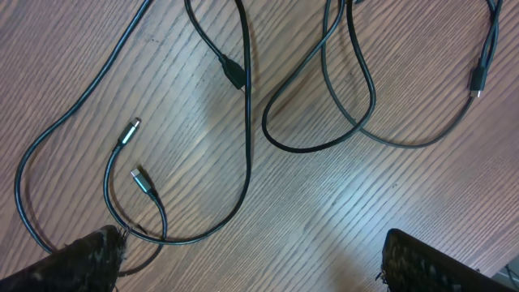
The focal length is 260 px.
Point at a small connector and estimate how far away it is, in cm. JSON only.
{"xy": [130, 129], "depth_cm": 27.3}
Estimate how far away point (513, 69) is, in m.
0.285
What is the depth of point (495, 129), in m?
0.302
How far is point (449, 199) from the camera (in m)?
0.323
